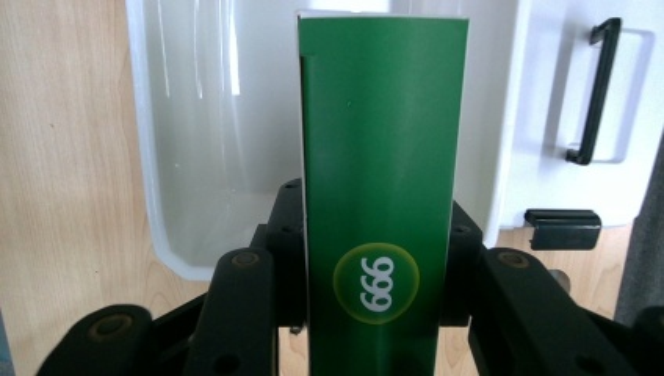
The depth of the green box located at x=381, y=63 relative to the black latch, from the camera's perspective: closer.
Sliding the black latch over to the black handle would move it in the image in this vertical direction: up.
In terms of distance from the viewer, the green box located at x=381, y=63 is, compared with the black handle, closer.
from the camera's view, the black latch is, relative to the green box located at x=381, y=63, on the right.
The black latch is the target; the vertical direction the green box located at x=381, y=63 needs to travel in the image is down.
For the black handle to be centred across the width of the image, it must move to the left.
